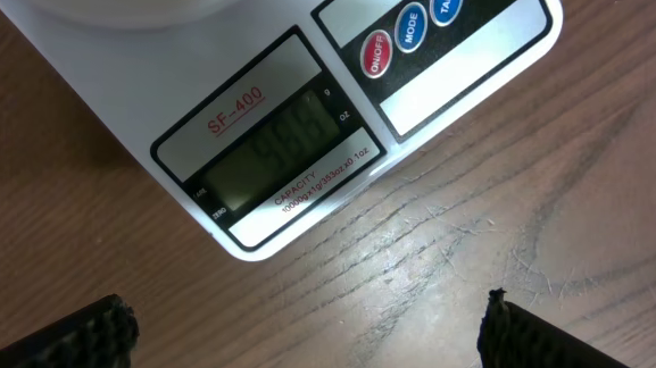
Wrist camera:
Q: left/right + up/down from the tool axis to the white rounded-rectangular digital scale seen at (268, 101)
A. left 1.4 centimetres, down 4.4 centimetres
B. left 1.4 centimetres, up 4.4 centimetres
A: B
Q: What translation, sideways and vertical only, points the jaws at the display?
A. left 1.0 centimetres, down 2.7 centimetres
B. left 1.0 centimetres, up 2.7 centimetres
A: B
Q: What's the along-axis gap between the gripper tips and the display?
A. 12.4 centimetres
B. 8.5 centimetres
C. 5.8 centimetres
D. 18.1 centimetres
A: C
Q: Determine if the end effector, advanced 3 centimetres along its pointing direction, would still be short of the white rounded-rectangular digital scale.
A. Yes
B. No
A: A
